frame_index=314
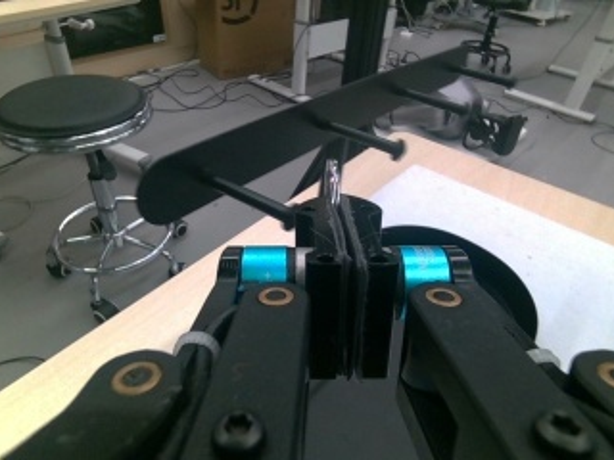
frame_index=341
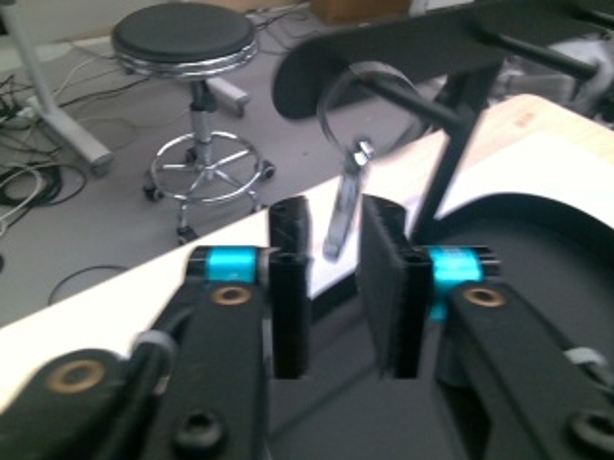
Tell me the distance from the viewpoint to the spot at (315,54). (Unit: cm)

12

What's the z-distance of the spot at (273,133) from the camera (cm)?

157

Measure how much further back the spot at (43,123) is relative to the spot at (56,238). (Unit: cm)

34

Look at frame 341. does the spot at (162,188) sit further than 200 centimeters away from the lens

No

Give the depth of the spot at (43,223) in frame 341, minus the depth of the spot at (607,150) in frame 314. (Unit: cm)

-96

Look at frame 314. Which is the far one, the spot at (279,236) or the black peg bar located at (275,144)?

spot at (279,236)

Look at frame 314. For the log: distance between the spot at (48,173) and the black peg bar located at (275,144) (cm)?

170

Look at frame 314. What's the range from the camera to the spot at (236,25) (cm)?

226

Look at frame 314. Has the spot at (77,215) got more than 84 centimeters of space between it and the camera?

Yes

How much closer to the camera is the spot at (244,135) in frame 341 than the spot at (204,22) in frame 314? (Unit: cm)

78

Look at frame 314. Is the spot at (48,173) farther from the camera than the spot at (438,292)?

Yes

